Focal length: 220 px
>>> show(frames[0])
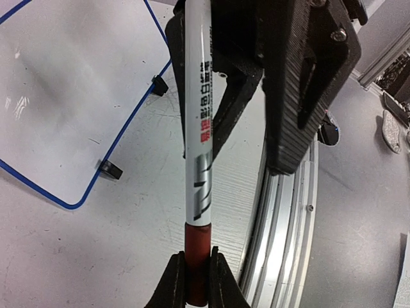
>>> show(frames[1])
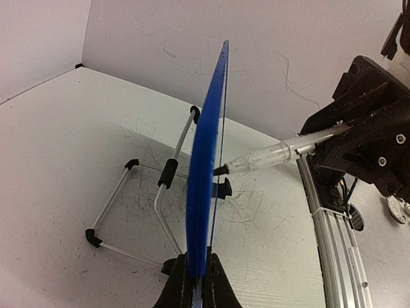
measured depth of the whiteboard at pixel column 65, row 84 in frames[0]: 198 millimetres
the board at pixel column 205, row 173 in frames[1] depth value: 51 millimetres
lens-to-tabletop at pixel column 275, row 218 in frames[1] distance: 353 millimetres
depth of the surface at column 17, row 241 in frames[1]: 178 millimetres
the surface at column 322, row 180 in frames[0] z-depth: 341 millimetres
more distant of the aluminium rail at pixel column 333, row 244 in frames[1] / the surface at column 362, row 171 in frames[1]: The aluminium rail at pixel column 333, row 244 in frames[1]
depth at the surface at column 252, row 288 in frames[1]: 236 millimetres
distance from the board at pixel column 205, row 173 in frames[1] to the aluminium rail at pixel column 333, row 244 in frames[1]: 403 millimetres
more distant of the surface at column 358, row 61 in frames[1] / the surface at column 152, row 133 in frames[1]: The surface at column 152, row 133 in frames[1]
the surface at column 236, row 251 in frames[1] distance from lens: 277 millimetres
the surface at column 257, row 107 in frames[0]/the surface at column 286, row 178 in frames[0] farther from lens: The surface at column 257, row 107 in frames[0]
